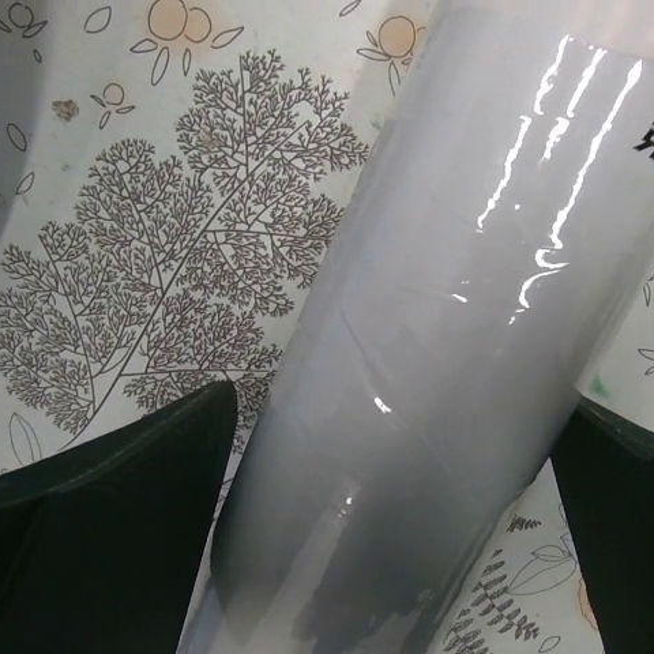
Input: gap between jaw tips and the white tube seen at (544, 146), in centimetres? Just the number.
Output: 8.3
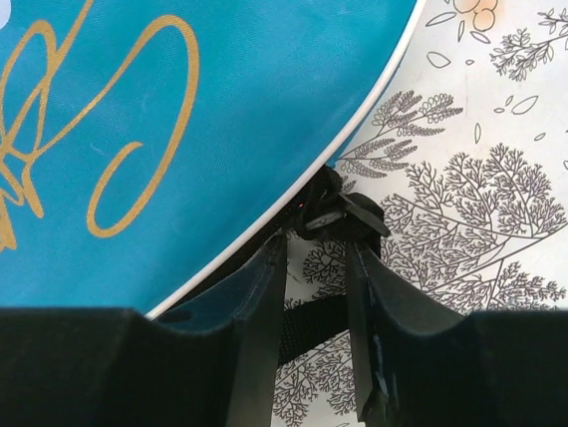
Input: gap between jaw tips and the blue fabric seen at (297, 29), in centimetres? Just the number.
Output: 7.6
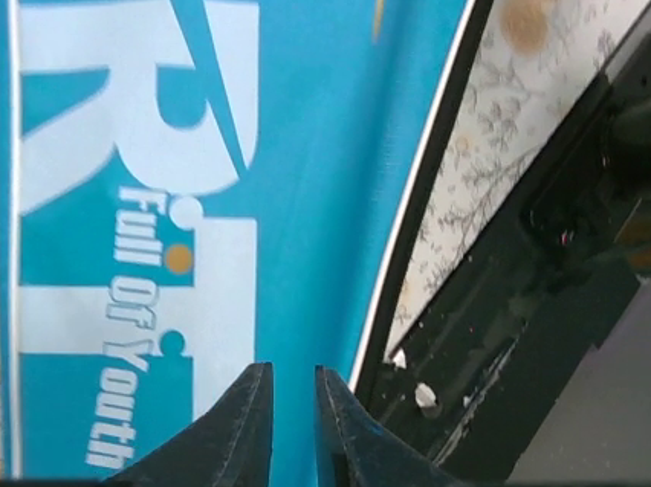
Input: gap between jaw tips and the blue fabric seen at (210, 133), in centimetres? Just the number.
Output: 17.6
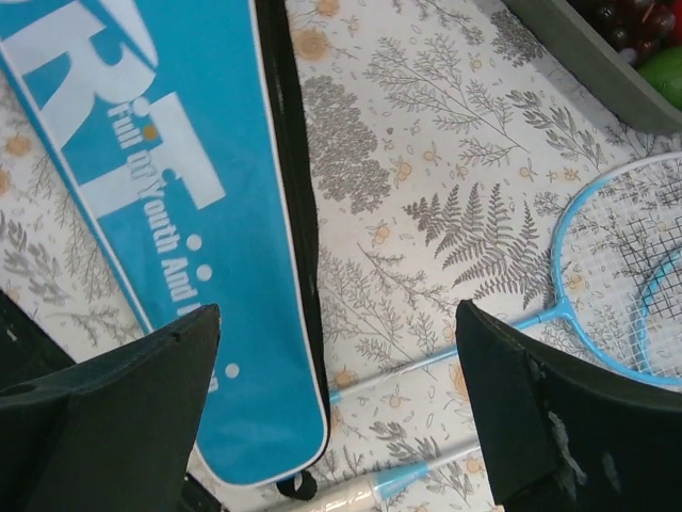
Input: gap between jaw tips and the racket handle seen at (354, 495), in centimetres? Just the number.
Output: 26.2
